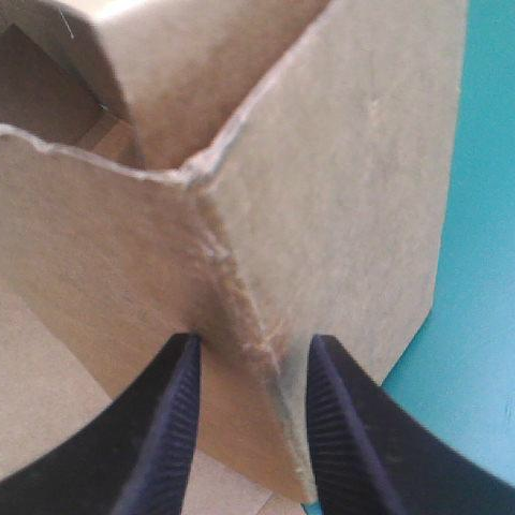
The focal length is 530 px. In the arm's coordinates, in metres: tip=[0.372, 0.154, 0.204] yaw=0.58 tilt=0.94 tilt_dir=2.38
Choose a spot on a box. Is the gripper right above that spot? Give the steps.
Box: at (223, 171)
Where the gripper would land: (253, 371)
Error right in the picture ≈ 0.012 m, ignoring height (the point only appears left of the landing spot because of the viewpoint)
Error up in the picture ≈ 0.013 m
Picture right, in the arm's axes = (cos(yaw), sin(yaw)) = (cos(0.58), sin(0.58)) = (0.836, 0.548)
Picture up, in the arm's axes = (-sin(yaw), cos(yaw)) = (-0.548, 0.836)
Move = error right × picture right + error up × picture up = 0.012 × (0.836, 0.548) + 0.013 × (-0.548, 0.836) = (0.003, 0.017) m
New position = tip + move = (0.372, 0.154) + (0.003, 0.017) = (0.375, 0.171) m
Length of the move = √(0.003² + 0.017²) = 0.017 m
Lined up (within 0.02 m)? 0.017 < 0.02, so yes
